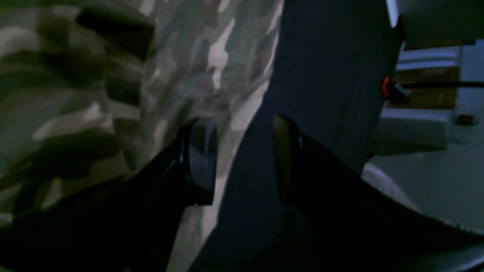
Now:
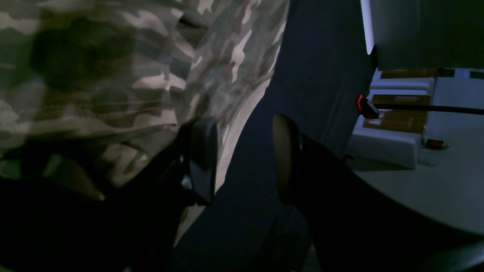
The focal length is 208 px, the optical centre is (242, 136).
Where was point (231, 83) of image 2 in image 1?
[213, 95]
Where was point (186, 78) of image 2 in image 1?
[137, 103]
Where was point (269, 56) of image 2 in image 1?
[264, 51]
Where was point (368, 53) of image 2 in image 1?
[392, 26]
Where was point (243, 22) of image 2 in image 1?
[221, 10]
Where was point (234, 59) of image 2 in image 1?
[213, 63]
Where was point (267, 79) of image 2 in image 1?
[264, 82]
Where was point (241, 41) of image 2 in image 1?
[220, 37]
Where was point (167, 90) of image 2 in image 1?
[107, 126]
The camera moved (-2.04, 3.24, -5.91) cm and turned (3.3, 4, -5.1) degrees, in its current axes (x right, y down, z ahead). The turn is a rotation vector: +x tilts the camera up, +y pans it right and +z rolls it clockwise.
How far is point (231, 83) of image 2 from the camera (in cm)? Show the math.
In image 1: (213, 95)
Lens distortion: small
Corrected for the turn = (213, 95) rotated by (-3.3, -4, 5.1) degrees = (202, 104)
Shift in x = 202 - 231 = -29 px
Pixels from centre = 202 - 242 = -40 px
Depth = (focal length × move right - pixels from centre × move ahead) / shift = (208 × (-2.04) - (-40) × (-5.91)) / (-29) = (-424.32 - 236.4) / (-29) = -660.72 / (-29) = 22.8 cm
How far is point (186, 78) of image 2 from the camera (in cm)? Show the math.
In image 1: (137, 103)
Lens distortion: small
Corrected for the turn = (137, 103) rotated by (-3.3, -4, 5.1) degrees = (122, 104)
Shift in x = 122 - 186 = -64 px
Pixels from centre = 122 - 242 = -120 px
Depth = (focal length × move right - pixels from centre × move ahead) / shift = (208 × (-2.04) - (-120) × (-5.91)) / (-64) = (-424.32 - 709.2) / (-64) = -1133.52 / (-64) = 17.7 cm
